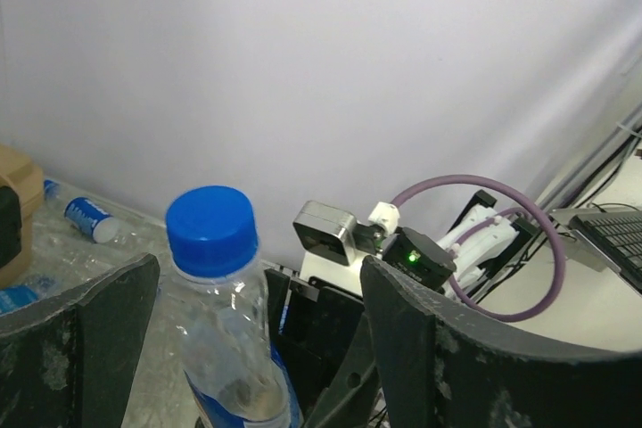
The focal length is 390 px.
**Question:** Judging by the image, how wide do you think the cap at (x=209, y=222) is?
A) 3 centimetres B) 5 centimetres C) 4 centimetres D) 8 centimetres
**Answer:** A

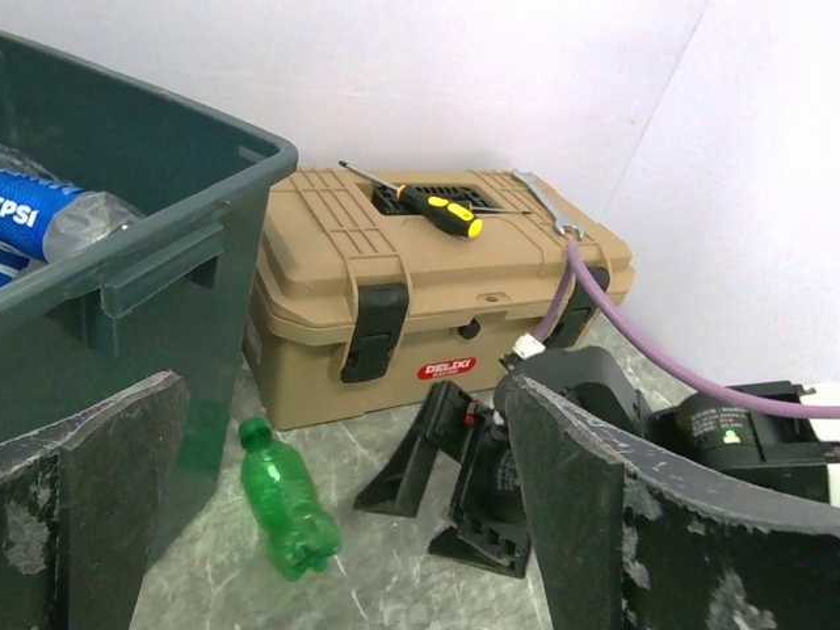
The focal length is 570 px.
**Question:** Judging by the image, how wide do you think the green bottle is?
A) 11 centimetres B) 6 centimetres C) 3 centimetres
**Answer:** B

